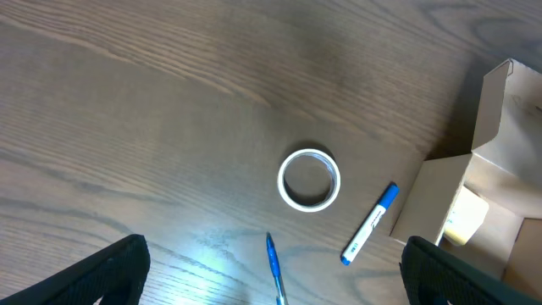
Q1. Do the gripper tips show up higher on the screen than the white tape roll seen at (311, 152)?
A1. no

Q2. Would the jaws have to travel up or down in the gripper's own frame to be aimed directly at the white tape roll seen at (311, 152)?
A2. down

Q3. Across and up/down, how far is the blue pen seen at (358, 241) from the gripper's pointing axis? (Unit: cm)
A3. 12.6 centimeters right and 22.1 centimeters down

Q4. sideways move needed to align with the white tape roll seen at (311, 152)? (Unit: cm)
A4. 5.7 centimeters right

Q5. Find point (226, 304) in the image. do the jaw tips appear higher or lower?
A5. higher

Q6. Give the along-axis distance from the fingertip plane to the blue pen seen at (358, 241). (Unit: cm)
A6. about 23.5 centimeters

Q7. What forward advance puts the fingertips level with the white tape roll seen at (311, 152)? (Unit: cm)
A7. about 29.8 centimeters

